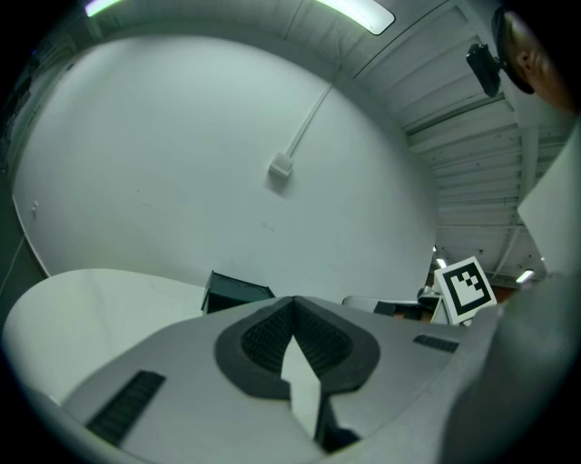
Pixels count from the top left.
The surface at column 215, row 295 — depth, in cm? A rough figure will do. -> The surface at column 215, row 295 sits about 35 cm away.
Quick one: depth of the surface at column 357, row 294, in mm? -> Looks like 763 mm.
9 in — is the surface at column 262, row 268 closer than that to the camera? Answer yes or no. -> no
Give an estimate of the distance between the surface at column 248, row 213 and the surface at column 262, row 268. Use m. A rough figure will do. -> roughly 0.24 m
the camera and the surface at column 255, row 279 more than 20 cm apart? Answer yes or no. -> yes
